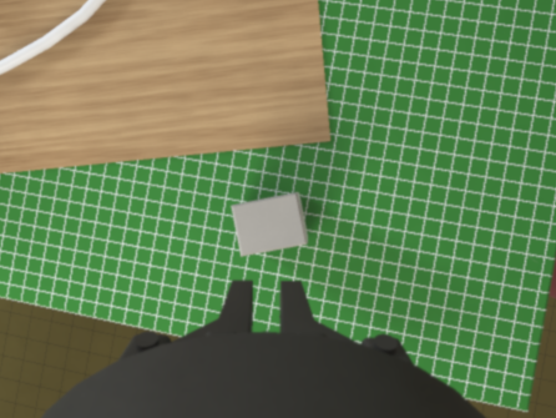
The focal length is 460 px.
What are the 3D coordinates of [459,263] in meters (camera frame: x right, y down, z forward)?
(0.096, 0.029, 0.248)

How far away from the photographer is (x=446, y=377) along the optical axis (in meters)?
0.250

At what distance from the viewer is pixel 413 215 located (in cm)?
24.9

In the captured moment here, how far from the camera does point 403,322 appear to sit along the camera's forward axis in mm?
251

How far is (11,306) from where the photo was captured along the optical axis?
1105mm

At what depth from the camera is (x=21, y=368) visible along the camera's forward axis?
110.7 cm

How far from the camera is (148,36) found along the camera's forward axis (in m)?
0.256

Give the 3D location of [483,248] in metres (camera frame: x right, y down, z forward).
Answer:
(0.108, 0.021, 0.247)

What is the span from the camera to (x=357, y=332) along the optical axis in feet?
0.830

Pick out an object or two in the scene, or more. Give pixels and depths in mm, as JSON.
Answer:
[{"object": "block", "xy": [269, 223], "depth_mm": 216}]

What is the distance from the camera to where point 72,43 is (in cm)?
26.0

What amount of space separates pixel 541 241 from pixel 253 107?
168mm

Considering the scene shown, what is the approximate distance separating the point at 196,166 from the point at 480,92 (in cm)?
15.9

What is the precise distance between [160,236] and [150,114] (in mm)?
70

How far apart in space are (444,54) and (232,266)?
6.41 inches
